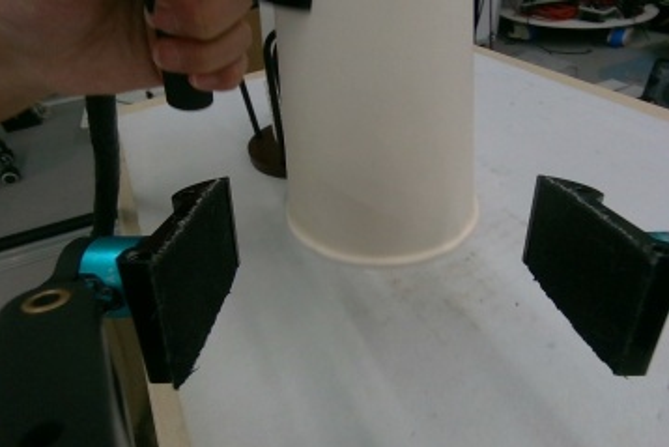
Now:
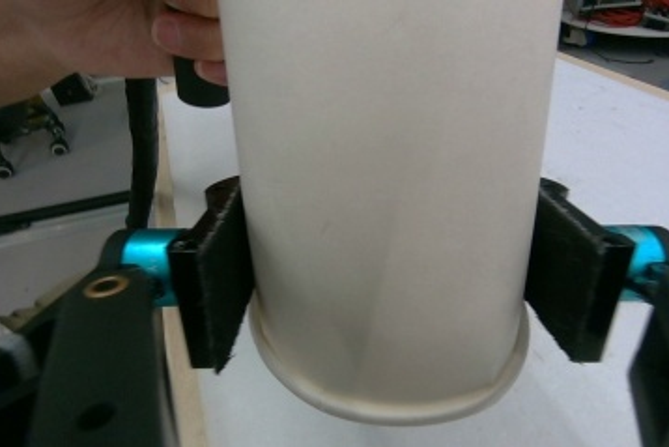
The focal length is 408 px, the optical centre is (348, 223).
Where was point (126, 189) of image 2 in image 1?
[85, 212]
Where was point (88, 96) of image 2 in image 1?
[37, 120]
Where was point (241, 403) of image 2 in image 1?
[216, 396]
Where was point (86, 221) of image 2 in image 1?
[47, 249]
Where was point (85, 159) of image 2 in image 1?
[39, 186]
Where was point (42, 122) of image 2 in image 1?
out of view
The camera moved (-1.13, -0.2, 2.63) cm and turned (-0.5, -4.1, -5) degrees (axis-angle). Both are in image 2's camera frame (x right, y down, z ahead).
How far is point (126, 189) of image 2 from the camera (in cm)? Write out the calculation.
Same point in image 1: (85, 212)
Lens distortion: small
Corrected for the turn = (85, 212) rotated by (0.5, 4.1, 5) degrees = (126, 188)
Parallax in y = 188 - 189 = -1 px, too small to triangulate
Depth by eye: about 147.4 cm
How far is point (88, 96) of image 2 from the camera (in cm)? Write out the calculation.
Same point in image 1: (37, 120)
Lens distortion: small
Corrected for the turn = (37, 120) rotated by (0.5, 4.1, 5) degrees = (90, 97)
Parallax in x = 90 - 88 = 2 px, too small to triangulate
Depth by eye: about 213.7 cm
